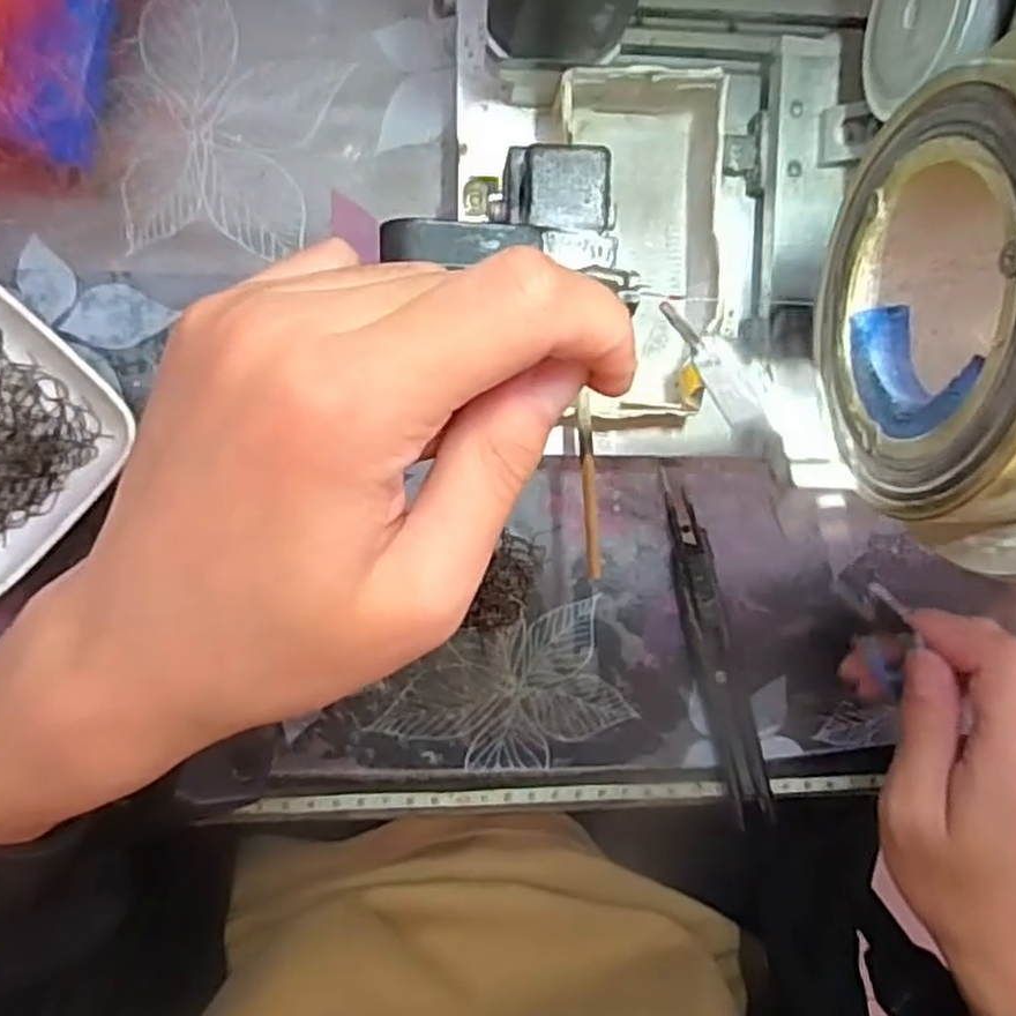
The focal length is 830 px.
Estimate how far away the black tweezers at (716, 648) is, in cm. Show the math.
Opposite edges: (665, 468), (757, 829)
True span parallel to the image plane ≈ 15.3 cm
Span in pixels = √((757 - 665)² + (829 - 468)²) = 373 px
Depth = focal length · true span / span in pixels = 830 · 15.3 / 373 = 34.0 cm
